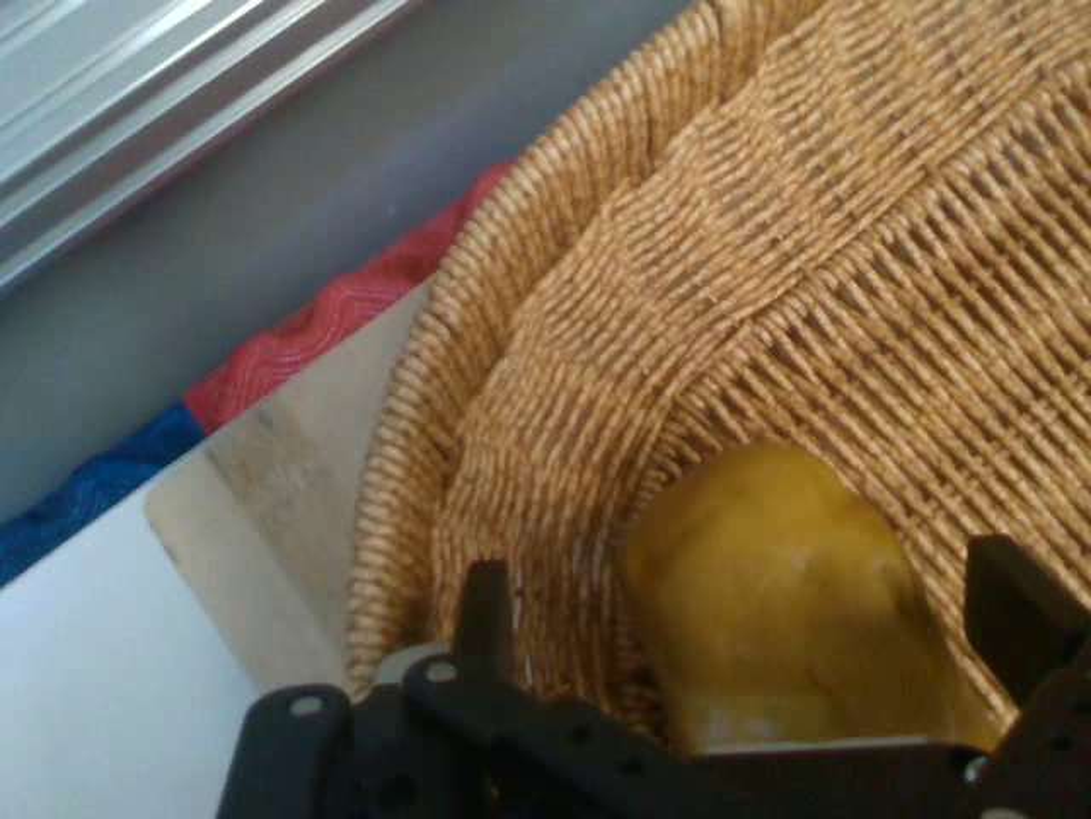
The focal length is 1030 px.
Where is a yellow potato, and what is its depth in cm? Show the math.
Pixel: (786, 579)
Edge pixels: (663, 699), (916, 568)
Size in the image = √((916 − 663)² + (699 − 568)²) = 285 px
Real size ≈ 5.3 cm
Distance from the camera = focal length × real size ÷ size in the image = 1030 × 5.3 ÷ 285 = 19.2 cm
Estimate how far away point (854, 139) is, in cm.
24.1
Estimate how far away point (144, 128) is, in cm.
38.9
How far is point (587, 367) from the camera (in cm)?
22.6
